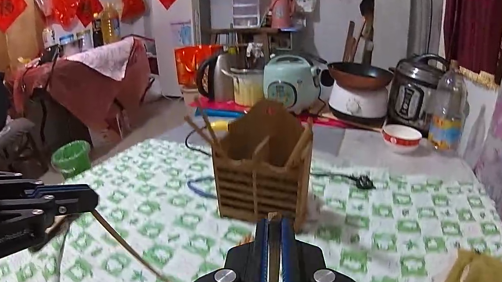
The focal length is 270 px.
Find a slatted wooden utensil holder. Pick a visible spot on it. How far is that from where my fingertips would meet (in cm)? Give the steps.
Where the fingertips would meet: at (277, 229), depth ≈ 12.9 cm
Slatted wooden utensil holder: at (261, 160), depth ≈ 40.7 cm
Ahead = object depth - fingertip depth = 40.7 - 12.9 = 27.8 cm
Right of the fingertips ≈ -2.2 cm
Down from the fingertips ≈ -2.8 cm
Total distance = sqrt(ahead^2 + right^2 + down^2) = sqrt(27.8^2 + (-2.2)^2 + (-2.8)^2) = 28.0 cm
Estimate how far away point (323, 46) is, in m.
2.371
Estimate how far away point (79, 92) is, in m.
1.338
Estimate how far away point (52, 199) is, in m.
0.134
